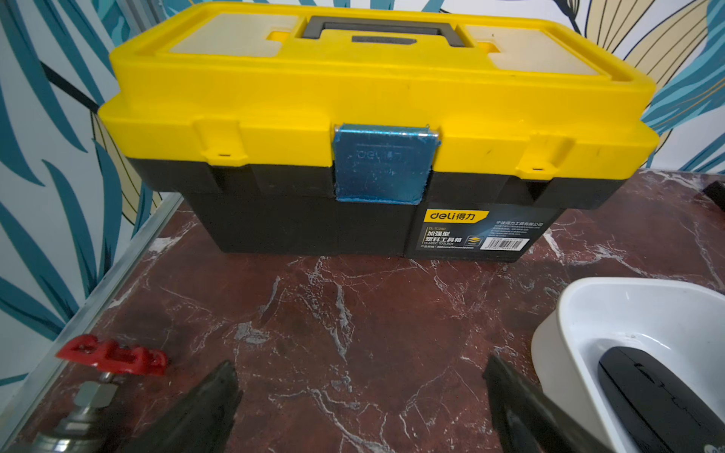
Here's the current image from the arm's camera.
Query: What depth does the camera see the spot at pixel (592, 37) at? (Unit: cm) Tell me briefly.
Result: That's 32.7 centimeters.
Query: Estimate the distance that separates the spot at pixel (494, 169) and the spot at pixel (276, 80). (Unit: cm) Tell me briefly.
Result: Estimated: 14.5 centimeters.
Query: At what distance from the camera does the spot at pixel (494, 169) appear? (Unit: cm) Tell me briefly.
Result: 16.9 centimeters from the camera.
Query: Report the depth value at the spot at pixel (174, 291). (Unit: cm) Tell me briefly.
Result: 25.0 centimeters or so.
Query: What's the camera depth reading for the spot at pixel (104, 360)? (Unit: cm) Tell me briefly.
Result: 16.1 centimeters.
